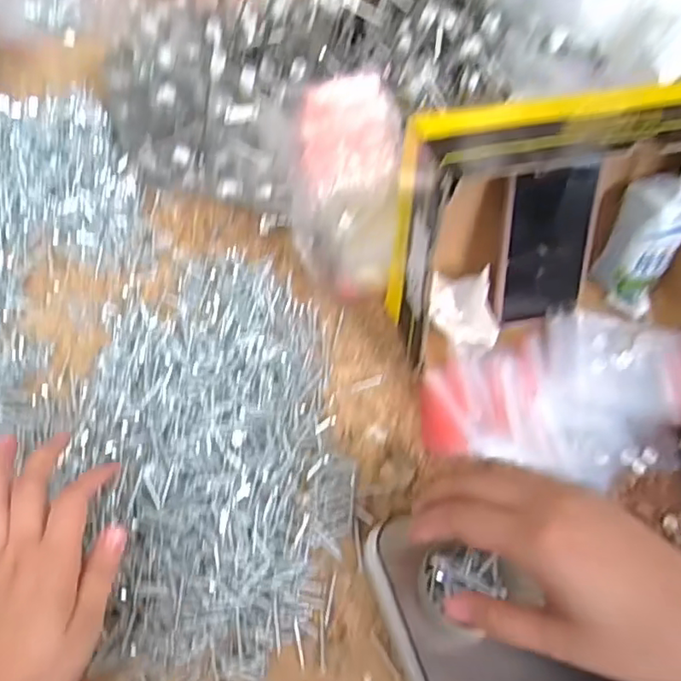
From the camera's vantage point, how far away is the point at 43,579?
0.980 feet

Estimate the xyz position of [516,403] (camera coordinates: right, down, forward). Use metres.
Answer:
(0.138, 0.050, 0.480)

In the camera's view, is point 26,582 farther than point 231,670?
No

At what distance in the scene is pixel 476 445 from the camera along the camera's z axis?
46.1 centimetres

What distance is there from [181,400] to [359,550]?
17.8 centimetres

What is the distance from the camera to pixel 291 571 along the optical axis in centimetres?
39.9

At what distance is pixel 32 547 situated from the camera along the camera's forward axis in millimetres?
309

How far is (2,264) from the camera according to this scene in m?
0.53

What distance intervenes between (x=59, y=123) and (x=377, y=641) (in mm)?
577

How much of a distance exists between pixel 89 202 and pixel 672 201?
0.53 m

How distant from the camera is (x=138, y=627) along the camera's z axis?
36.8 centimetres

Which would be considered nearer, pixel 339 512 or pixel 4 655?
pixel 4 655

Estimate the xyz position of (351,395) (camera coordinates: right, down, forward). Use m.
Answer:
(0.007, 0.047, 0.494)

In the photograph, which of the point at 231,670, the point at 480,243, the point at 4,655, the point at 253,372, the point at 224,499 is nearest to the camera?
the point at 4,655

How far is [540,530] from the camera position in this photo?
28.1 centimetres

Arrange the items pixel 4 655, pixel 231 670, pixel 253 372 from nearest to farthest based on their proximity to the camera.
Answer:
pixel 4 655 < pixel 231 670 < pixel 253 372

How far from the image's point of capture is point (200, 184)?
23.25 inches

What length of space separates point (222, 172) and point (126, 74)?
0.560 ft

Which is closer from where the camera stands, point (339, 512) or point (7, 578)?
point (7, 578)

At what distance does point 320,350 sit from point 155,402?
0.15 m

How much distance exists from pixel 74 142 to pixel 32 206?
8.3 cm

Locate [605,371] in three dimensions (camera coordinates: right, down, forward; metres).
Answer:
(0.223, 0.027, 0.520)

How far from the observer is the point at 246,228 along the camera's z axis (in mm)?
597
